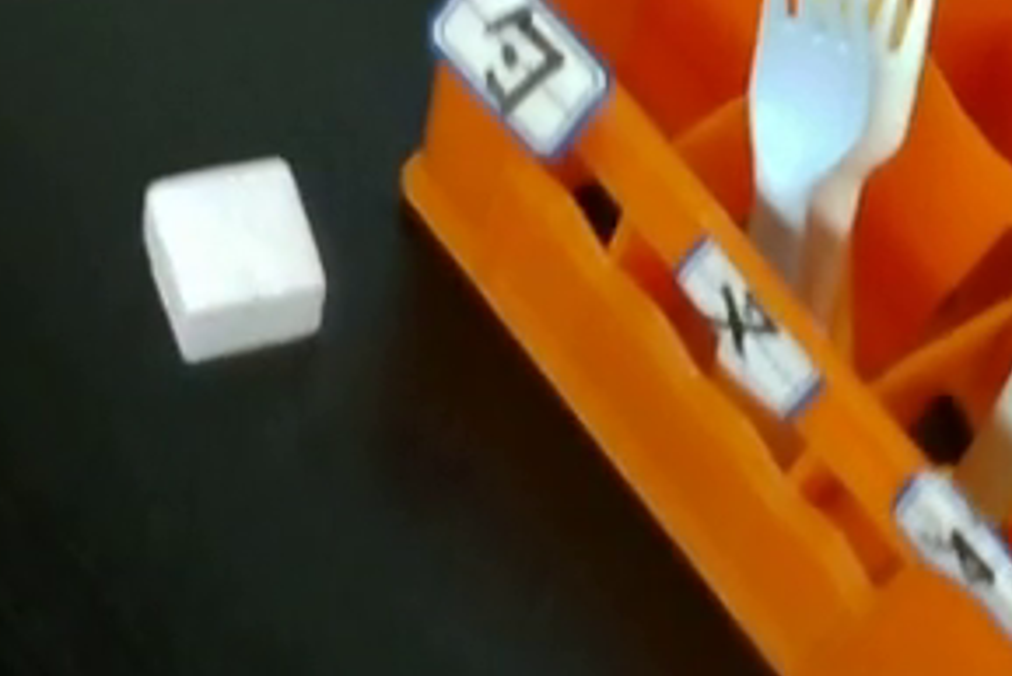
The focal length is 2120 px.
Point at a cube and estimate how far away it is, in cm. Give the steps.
Position in the image: (229, 232)
Opposite edges: (213, 170), (257, 347)
Size in the image = sqrt((257 - 213)^2 + (347 - 170)^2) = 182 px
True size: about 4.2 cm
Depth = focal length * true size / size in the image = 2120 * 4.2 / 182 = 48.9 cm
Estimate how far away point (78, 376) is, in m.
0.488
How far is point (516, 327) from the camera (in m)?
0.512
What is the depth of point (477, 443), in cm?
50.7
